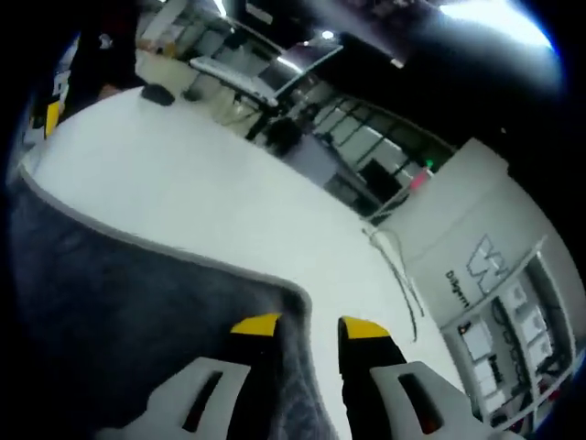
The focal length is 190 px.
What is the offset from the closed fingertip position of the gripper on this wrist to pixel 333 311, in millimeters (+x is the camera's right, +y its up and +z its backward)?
(33, -67, -140)

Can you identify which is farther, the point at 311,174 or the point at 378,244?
the point at 311,174

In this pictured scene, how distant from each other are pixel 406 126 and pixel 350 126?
1.656m

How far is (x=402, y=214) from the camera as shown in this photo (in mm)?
2605

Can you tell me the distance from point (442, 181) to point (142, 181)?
121.95 inches

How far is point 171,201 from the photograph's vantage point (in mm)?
190

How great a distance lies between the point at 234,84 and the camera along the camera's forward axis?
1.158ft

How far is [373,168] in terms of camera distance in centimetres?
343.6

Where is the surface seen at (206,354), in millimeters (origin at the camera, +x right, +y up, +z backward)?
(-68, -88, -102)

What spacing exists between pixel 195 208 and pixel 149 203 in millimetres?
62

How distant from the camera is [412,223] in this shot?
2.480 meters

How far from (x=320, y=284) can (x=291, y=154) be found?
232.4cm

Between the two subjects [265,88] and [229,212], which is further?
[265,88]

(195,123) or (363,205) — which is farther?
(363,205)

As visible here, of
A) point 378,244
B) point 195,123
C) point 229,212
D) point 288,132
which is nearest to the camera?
point 229,212

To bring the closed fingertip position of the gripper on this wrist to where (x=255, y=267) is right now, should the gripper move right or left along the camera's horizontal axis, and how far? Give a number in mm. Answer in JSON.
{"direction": "left", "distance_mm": 70}

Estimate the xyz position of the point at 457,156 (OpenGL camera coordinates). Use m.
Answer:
(2.295, 1.078, -2.079)

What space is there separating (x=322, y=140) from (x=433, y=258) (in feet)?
7.190

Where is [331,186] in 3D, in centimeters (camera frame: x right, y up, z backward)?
(33.8, 50.1, -227.8)

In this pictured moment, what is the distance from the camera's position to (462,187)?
2.006 meters

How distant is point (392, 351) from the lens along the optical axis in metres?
0.068

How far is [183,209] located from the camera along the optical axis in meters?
0.198

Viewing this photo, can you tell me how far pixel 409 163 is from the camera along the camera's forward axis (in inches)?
133.85

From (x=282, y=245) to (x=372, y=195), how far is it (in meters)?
2.413

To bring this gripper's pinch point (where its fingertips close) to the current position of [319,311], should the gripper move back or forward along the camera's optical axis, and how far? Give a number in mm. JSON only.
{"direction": "forward", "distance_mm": 117}

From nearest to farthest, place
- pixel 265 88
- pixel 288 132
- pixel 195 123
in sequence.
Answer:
pixel 195 123 < pixel 265 88 < pixel 288 132

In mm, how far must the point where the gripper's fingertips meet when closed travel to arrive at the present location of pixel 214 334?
81
